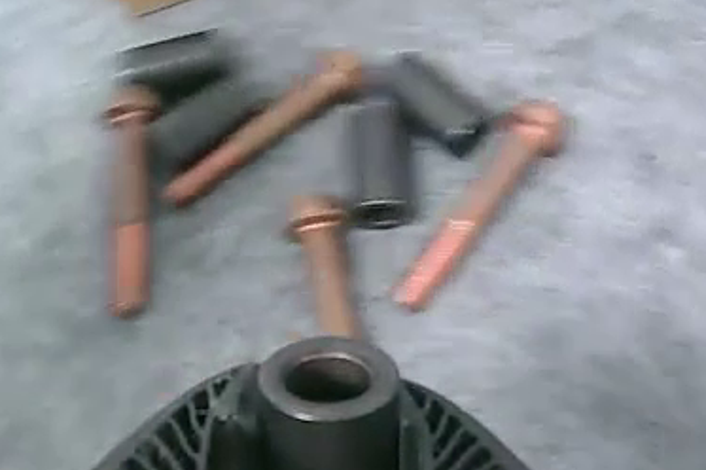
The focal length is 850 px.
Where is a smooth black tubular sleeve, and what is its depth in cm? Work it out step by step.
Location: (375, 131)
Edge pixels: (375, 100), (384, 227)
Span in the image = √((384 − 375)² + (227 − 100)²) = 127 px
Actual span ≈ 3.9 cm
Distance = focal length × actual span / span in the image = 850 × 3.9 / 127 = 26.1 cm
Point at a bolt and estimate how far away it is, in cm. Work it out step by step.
Location: (536, 127)
Edge pixels: (394, 293), (555, 107)
Span in the image = √((555 − 394)² + (293 − 107)²) = 246 px
Actual span ≈ 7.3 cm
Distance = focal length × actual span / span in the image = 850 × 7.3 / 246 = 25.2 cm
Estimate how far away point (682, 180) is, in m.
0.255
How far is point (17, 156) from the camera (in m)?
0.287
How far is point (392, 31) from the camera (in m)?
0.292
